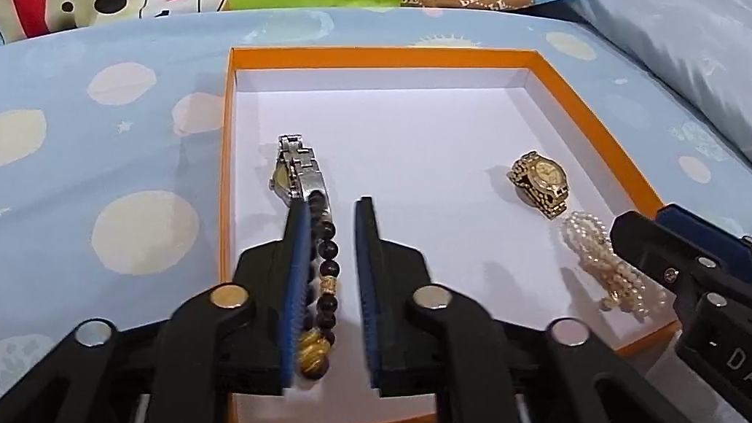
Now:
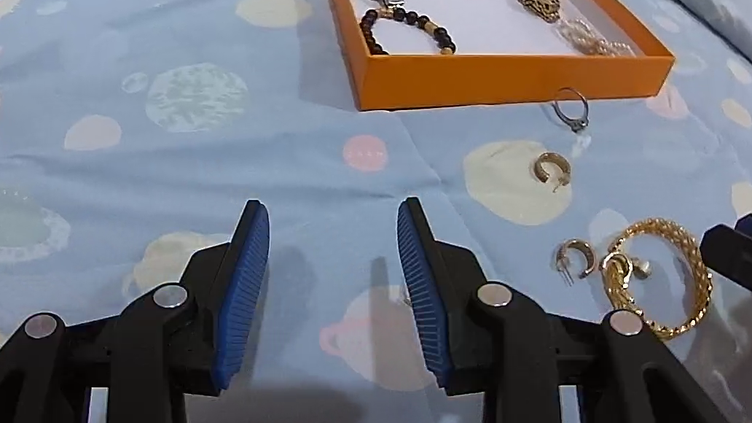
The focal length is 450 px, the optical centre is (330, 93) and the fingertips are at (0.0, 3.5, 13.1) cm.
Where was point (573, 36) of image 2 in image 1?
[580, 240]
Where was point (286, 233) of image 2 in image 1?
out of view
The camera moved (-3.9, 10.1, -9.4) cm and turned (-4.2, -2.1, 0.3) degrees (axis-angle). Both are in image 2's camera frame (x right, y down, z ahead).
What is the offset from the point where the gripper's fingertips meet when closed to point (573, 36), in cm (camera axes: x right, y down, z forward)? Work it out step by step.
Match in image 1: (580, 240)
Lens distortion: too large to triangulate
Depth by eye ≈ 28.0 cm
Right of the camera ≈ 17.0 cm
Down from the camera ≈ -4.0 cm
From the fingertips = (right, down, depth) - fingertips = (17.0, -4.0, 28.0) - (0.0, 3.5, 13.1) = (17.0, -7.5, 14.9) cm
Is that point where the fingertips would close? no
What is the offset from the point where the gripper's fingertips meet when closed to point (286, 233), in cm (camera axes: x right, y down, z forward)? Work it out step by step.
Match in image 1: out of view, so can't triangulate
Depth by eye ≈ 16.1 cm
Right of the camera ≈ -1.7 cm
Down from the camera ≈ 5.2 cm
From the fingertips = (right, down, depth) - fingertips = (-1.7, 5.2, 16.1) - (0.0, 3.5, 13.1) = (-1.7, 1.7, 3.0) cm
Is that point where the fingertips would close? no
